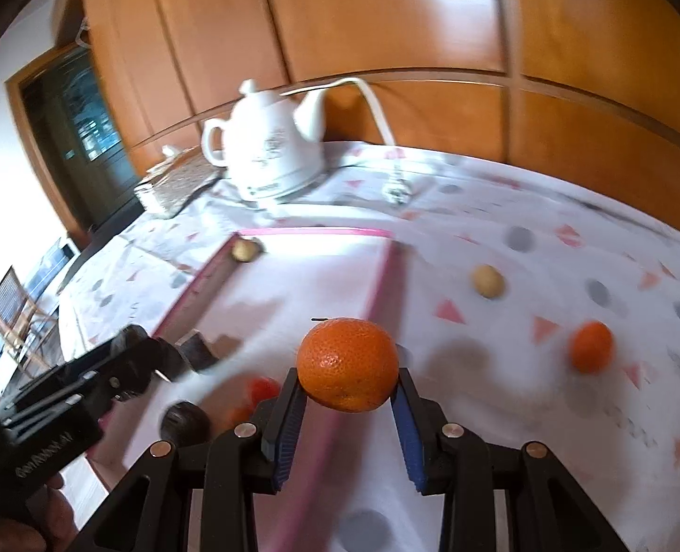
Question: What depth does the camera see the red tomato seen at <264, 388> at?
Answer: It's about 0.172 m away.

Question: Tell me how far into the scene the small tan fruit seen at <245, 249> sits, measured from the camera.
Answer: Maybe 0.309 m.

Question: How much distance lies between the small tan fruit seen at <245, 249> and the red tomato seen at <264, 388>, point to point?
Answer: Somewhere around 0.180 m.

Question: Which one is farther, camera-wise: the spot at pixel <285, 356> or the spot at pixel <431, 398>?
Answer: The spot at pixel <285, 356> is the more distant one.

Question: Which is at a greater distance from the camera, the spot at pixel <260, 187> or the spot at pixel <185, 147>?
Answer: The spot at pixel <185, 147>, it's more distant.

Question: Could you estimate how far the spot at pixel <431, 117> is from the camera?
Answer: 0.374 m from the camera.

